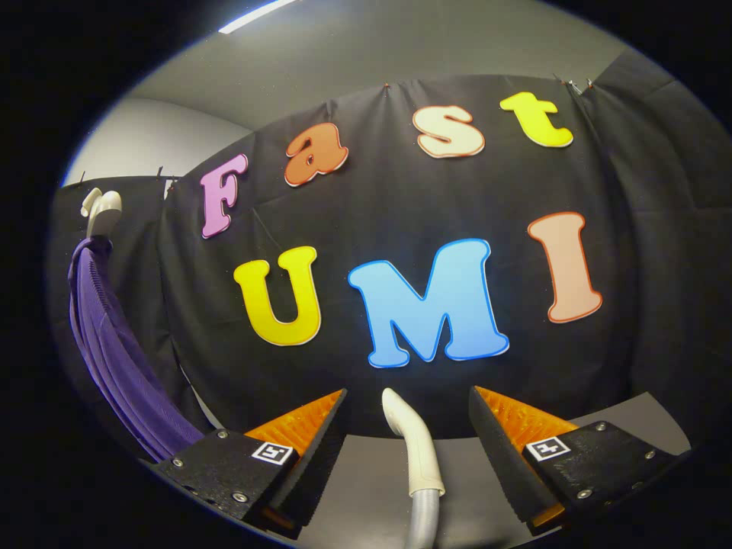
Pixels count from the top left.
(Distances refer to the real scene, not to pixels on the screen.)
straight-line distance pixel <590, 142> to pixel <302, 304>: 974 millimeters.
pixel <254, 415> depth (from camera): 671 millimeters.
camera depth of pixel <444, 207>: 550 millimeters.
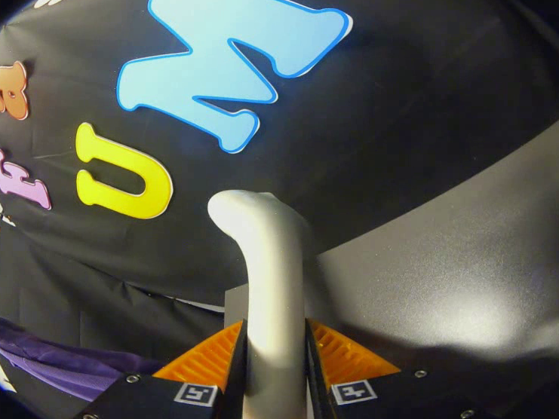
straight-line distance the dark hanging cloth at <85, 299> to pixel <303, 165>: 1100 millimeters.
pixel <391, 53> depth (from camera): 265 millimeters.
camera depth of pixel <83, 212>: 627 millimeters.
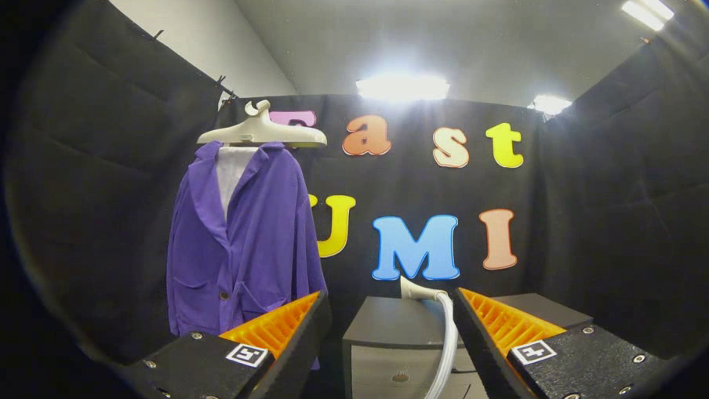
straight-line distance the purple jacket at <243, 244> to the dark box at <390, 331>: 351 millimeters.
the purple jacket at <243, 244> depth (from camera): 475 millimeters.
camera depth of the garment steamer at <420, 291>: 660 millimeters.
